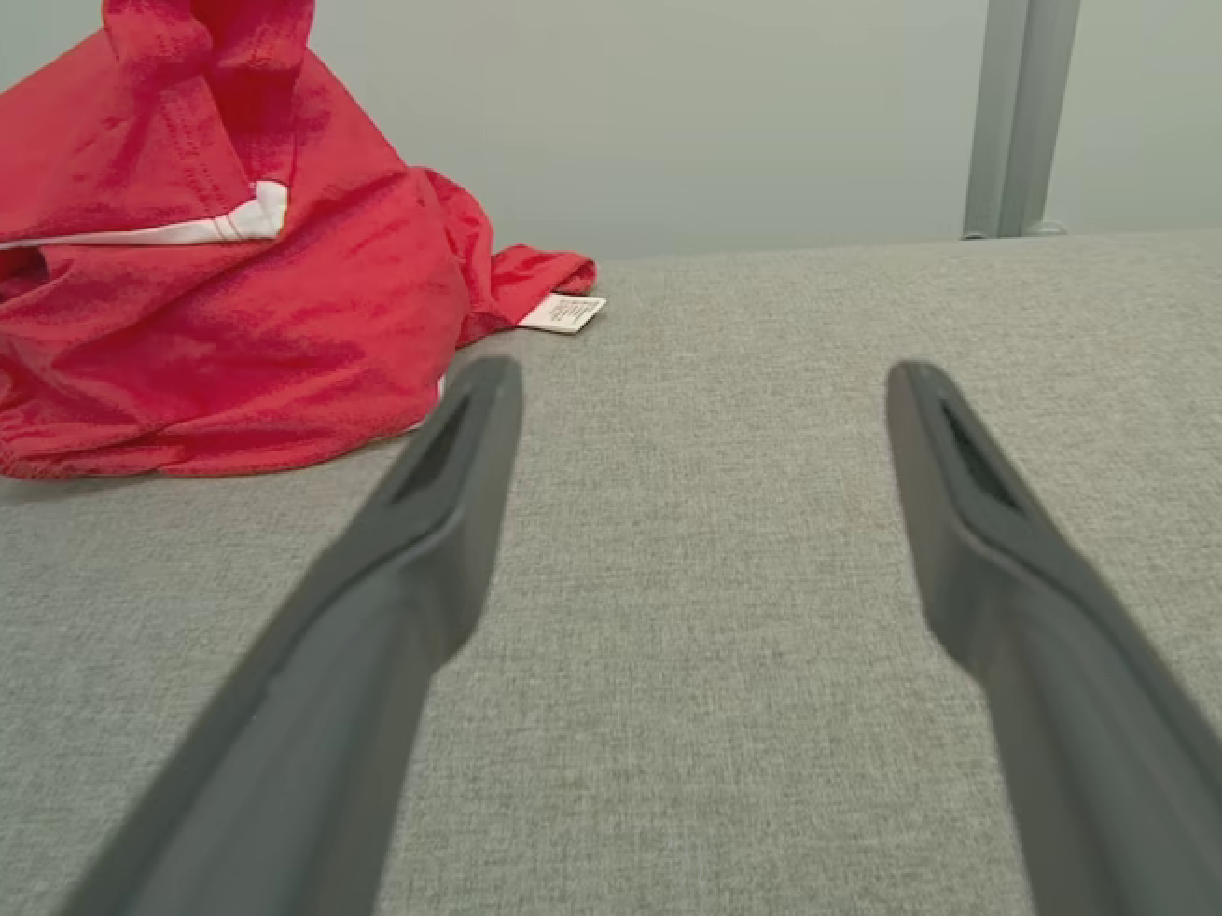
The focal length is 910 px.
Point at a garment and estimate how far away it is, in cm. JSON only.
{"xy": [163, 263], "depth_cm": 30.4}
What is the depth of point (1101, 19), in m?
0.706
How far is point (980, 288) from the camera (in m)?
0.412
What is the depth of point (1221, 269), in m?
0.423
